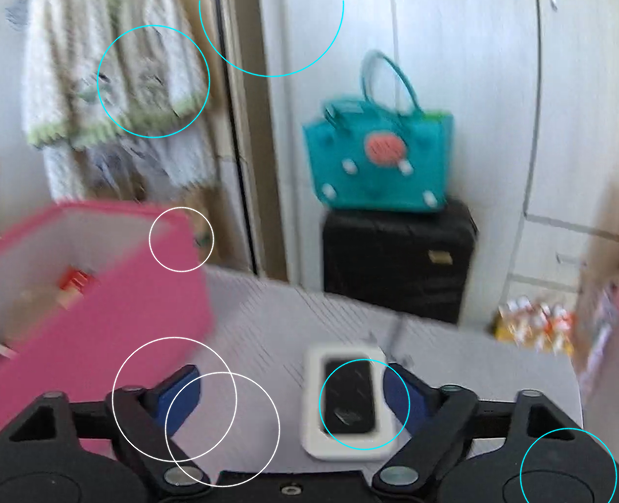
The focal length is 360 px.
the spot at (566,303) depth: 89 centimeters
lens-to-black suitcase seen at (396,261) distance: 80 centimeters
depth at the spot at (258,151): 125 centimeters
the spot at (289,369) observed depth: 26 centimeters
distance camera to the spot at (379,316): 31 centimeters
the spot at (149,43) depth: 90 centimeters
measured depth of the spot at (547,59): 63 centimeters
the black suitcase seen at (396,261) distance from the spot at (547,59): 63 centimeters
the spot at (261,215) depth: 135 centimeters
